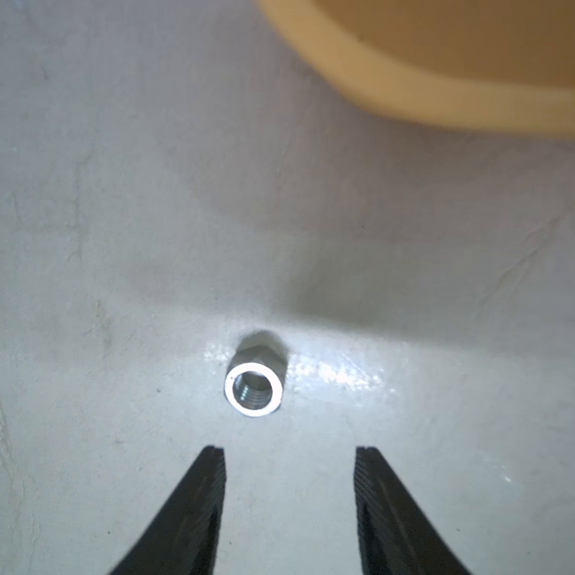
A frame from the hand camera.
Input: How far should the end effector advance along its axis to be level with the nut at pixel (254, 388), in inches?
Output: about 1.7 in
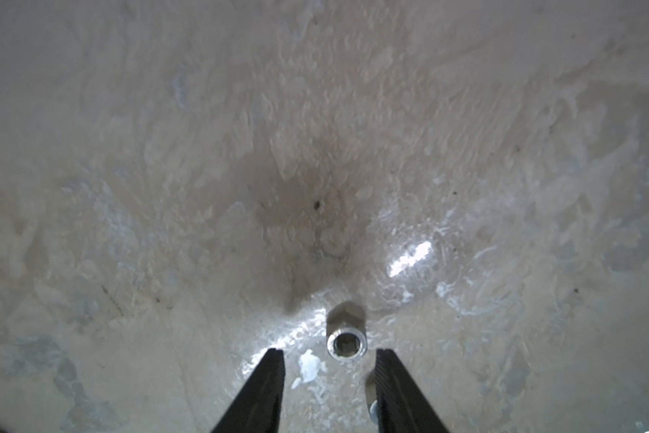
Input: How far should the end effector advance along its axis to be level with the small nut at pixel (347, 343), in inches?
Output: about 0.6 in
